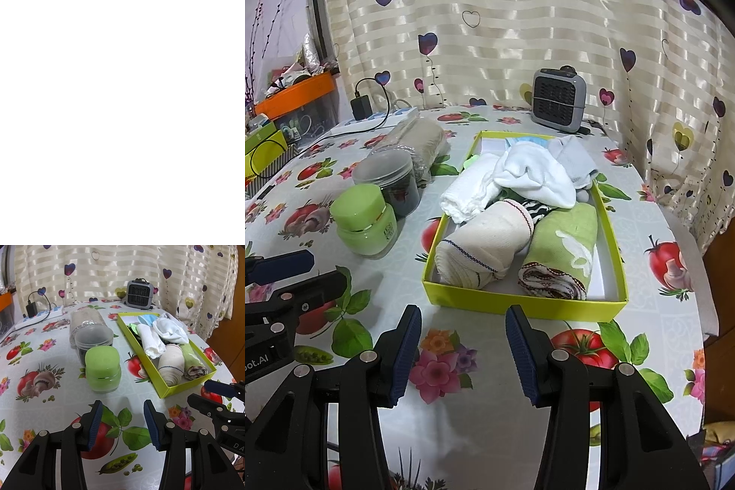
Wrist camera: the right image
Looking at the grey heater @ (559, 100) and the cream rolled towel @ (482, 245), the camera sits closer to the cream rolled towel.
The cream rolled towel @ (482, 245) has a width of 4.8 centimetres.
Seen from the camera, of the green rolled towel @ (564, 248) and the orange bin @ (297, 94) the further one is the orange bin.
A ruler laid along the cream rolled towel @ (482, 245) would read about 8.2 centimetres.
